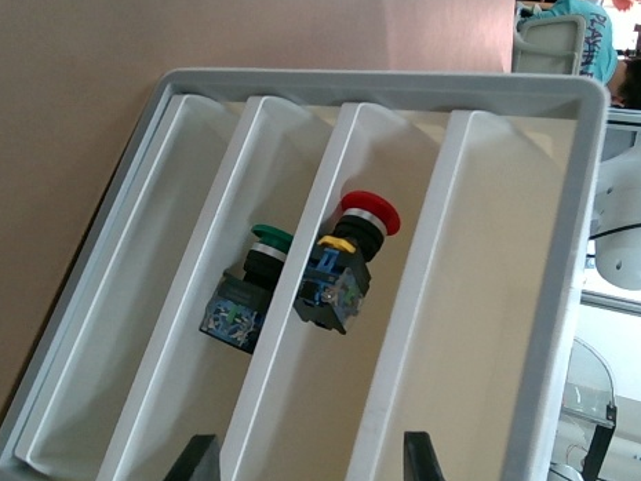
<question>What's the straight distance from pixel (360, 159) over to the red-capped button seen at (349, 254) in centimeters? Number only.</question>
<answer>6.4</answer>
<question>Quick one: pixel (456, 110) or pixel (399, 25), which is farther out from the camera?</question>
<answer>pixel (399, 25)</answer>
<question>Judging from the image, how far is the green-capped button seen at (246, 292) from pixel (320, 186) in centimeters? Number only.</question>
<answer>8.0</answer>
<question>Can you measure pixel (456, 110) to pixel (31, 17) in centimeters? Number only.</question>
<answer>23.5</answer>
